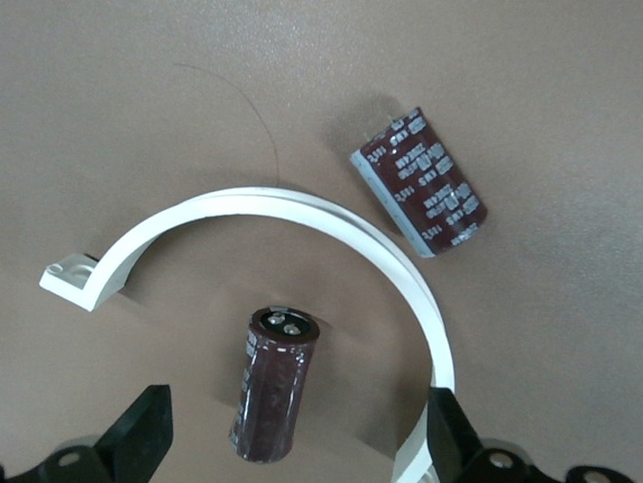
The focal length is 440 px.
Is the separation between the point at [71, 225] and the camera under 17 in? yep
Of the point at [369, 481] and the point at [98, 64], which is a longer way from the camera? the point at [369, 481]
Does the dark brown electrolytic capacitor at [274, 385] sit beyond the 10 in mark from the camera? nope
Any idea how far the dark brown electrolytic capacitor at [274, 385] is from the point at [67, 349] in inches? 4.6 in
Distance from camera to the point at [245, 188]: does it exceed 4 in? yep
Along the viewing direction, how far away is the point at [607, 137] in inches? 6.2 in
